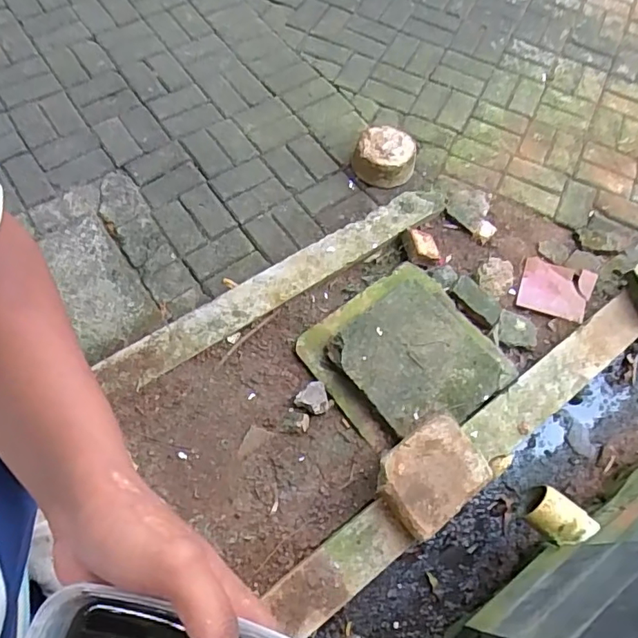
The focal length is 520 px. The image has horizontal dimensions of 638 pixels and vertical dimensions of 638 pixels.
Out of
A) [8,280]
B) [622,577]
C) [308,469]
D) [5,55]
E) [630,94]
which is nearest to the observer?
[8,280]

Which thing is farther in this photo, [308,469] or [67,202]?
[67,202]

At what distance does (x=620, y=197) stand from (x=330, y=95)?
1141 mm

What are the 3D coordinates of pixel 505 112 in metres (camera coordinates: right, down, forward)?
(0.760, -0.844, 2.135)

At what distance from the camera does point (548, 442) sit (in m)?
1.756

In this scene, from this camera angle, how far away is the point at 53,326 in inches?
13.10

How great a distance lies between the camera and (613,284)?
168.3 cm

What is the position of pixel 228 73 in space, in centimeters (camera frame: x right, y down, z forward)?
(-33.1, -89.5, 190.6)

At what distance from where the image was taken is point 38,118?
172.7 cm

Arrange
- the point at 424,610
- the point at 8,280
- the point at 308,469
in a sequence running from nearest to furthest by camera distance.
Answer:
1. the point at 8,280
2. the point at 308,469
3. the point at 424,610

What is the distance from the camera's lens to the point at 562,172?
6.429 feet

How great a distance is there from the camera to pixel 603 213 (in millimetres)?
1842

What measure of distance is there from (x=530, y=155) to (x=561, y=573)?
1476 millimetres

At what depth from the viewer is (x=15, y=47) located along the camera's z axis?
1.726m

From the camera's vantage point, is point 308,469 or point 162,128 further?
point 162,128

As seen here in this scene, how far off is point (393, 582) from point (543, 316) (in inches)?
36.65

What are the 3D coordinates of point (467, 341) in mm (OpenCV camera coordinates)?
(426, 65, 1503)

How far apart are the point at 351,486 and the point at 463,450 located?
0.298 metres

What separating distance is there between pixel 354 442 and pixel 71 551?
3.824 feet

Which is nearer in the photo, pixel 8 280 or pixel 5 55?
pixel 8 280

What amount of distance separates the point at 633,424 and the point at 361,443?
1.062m

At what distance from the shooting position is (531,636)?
965 millimetres

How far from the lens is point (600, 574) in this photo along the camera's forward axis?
1.019 meters
